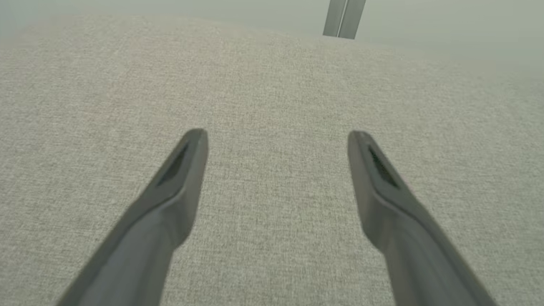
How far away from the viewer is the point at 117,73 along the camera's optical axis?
307mm

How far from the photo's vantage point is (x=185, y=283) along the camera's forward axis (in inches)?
7.17

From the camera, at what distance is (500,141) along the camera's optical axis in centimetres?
29.2

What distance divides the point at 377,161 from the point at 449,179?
190 millimetres

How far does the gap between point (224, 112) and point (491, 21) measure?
705mm

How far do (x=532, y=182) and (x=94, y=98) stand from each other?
0.349 meters

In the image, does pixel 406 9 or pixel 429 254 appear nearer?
pixel 429 254

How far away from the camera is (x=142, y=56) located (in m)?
0.334

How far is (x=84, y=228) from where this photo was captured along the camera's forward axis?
19.5 centimetres

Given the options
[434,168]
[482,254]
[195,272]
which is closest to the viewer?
[195,272]

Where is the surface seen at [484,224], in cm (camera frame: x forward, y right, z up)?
(22.7, 13.8, -4.6)

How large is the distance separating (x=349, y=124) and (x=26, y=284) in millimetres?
236

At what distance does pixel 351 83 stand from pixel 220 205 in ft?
0.632

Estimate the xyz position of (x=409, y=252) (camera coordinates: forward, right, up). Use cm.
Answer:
(7.2, 2.8, -2.0)

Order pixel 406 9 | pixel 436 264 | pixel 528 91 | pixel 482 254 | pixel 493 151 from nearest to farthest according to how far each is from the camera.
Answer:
pixel 436 264, pixel 482 254, pixel 493 151, pixel 528 91, pixel 406 9

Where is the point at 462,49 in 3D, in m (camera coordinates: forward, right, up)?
(0.747, 0.423, 0.229)

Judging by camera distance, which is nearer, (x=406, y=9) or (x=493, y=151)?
(x=493, y=151)

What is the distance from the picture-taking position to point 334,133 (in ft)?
0.899

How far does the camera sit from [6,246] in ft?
0.601

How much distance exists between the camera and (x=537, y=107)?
0.350 meters

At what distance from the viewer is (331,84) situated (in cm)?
33.2

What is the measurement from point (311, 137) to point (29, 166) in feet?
0.637

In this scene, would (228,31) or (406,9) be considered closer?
(228,31)
